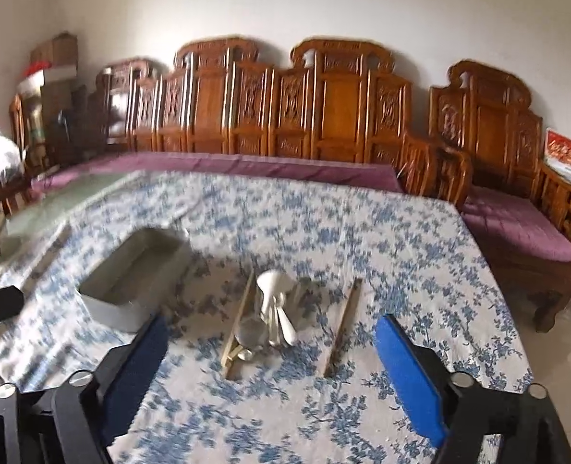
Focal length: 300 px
Query: closest to cam between the spot at pixel (x=504, y=279) and the spot at pixel (x=294, y=297)?
Result: the spot at pixel (x=294, y=297)
Query: depth of the spot at pixel (x=379, y=244) relative to the spot at pixel (x=199, y=350), how much more
Result: roughly 0.229 metres
Query: From the camera's point of view, how much farther is the spot at pixel (x=487, y=132) than the spot at pixel (x=335, y=196)?
Result: roughly 0.405 metres
